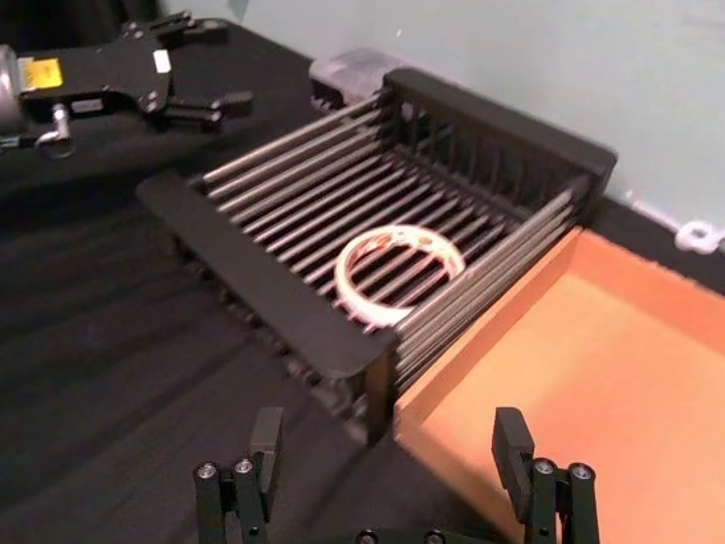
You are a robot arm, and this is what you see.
Point <149, 353> closer than point <178, 478>? Answer: No.
Let me know the depth of point <58, 520>. Reply in plain English. Answer: Roughly 11.1 inches from the viewpoint.
camera to point <183, 204> distance pls
Reply in plain English. Answer: I'd estimate 13.2 inches.
When you look at this picture and think about how far things are from the camera, which would you say is nearer, point <338, 43> or point <465, 325>? Reply in plain English. Answer: Point <465, 325> is the nearer one.
